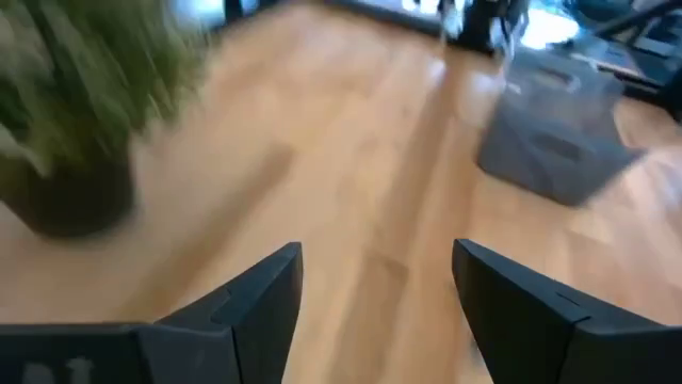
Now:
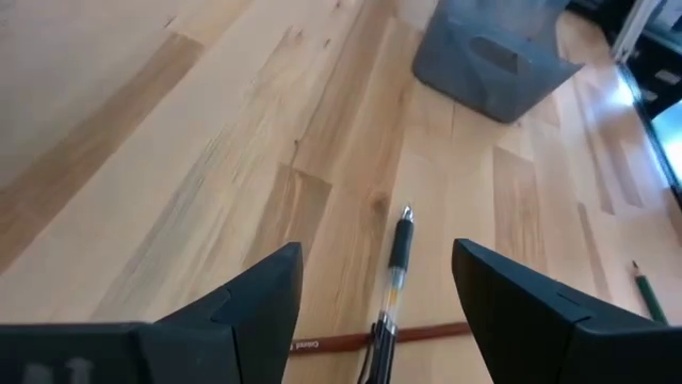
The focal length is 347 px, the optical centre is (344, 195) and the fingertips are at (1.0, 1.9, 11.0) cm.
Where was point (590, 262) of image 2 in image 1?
out of view
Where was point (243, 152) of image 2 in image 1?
[333, 241]
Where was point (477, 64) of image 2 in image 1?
[539, 155]
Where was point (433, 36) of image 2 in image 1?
[494, 133]
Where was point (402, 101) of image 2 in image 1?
[469, 191]
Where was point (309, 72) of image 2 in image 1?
[385, 170]
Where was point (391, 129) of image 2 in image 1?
[462, 216]
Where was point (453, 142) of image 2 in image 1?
[522, 226]
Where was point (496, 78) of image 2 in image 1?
[558, 166]
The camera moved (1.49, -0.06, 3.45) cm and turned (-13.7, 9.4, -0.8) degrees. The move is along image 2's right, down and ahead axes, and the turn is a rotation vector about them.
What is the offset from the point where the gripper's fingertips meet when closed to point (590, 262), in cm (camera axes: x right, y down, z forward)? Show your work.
In image 1: out of view, so can't triangulate
Depth ≈ 28.1 cm
Right of the camera ≈ 20.2 cm
Down from the camera ≈ 5.5 cm
From the fingertips = (right, down, depth) − fingertips = (20.2, 5.5, 28.1) − (1.0, 1.9, 11.0) = (19.2, 3.6, 17.1) cm
Between the fingers? no
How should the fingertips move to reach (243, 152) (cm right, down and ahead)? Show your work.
In image 1: (333, 241)
Lens distortion: small
With the camera's turn undone = (333, 241) rotated by (13.7, -9.4, 0.8) degrees = (275, 157)
Shift in x = 275 − 243 = 32 px
Pixels from centre = 275 − 344 = -69 px
Depth = (focal length × move right − pixels from centre × move ahead) ÷ shift = (347 × 1.49 − (-69) × 3.45) ÷ 32 = (517.03 − (-238.05)) ÷ 32 = 755.08 ÷ 32 = 23.6 cm
Right of the camera = (x − centre x) × depth ÷ focal length = (243 − 344) × 23.6 ÷ 347 = -6.9 cm
Down from the camera = (y − centre y) × depth ÷ focal length = (152 − 195) × 23.6 ÷ 347 = -2.9 cm
From the fingertips = (right, down, depth) − fingertips = (-6.9, -2.9, 23.6) − (1.0, 1.9, 11.0) = (-7.9, -4.8, 12.6) cm
Between the fingers? no
